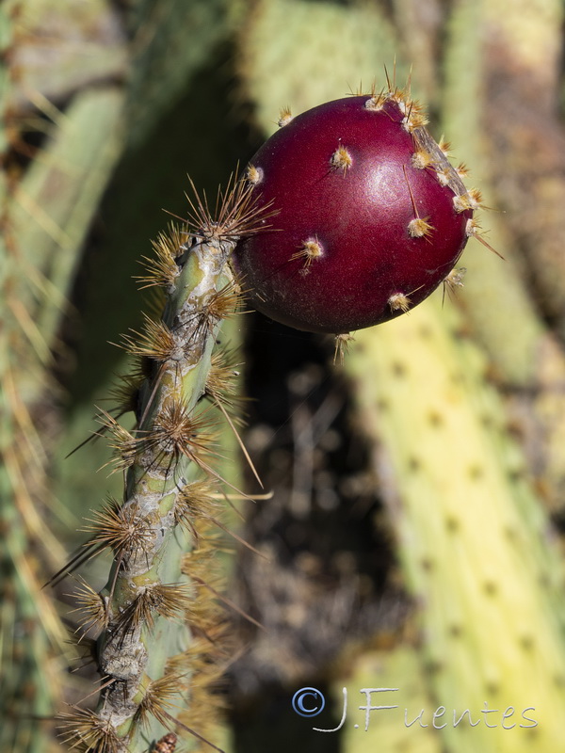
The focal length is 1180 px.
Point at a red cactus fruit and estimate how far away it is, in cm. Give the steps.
Location: (354, 215)
Endpoints: (286, 324), (420, 107)
Size in the image = sqrt((420 - 286)^2 + (324 - 107)^2) = 255 px
True size: about 4.9 cm
Distance = focal length * true size / size in the image = 1180 * 4.9 / 255 = 22.7 cm
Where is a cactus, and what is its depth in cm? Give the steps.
Location: (163, 489)
Endpoints: (125, 748), (205, 202)
Size in the image = sqrt((205 - 125)^2 + (748 - 202)^2) = 552 px
True size: about 11.2 cm
Distance = focal length * true size / size in the image = 1180 * 11.2 / 552 = 23.9 cm
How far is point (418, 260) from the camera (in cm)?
23.0
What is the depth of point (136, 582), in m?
0.241
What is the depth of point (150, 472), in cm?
23.7
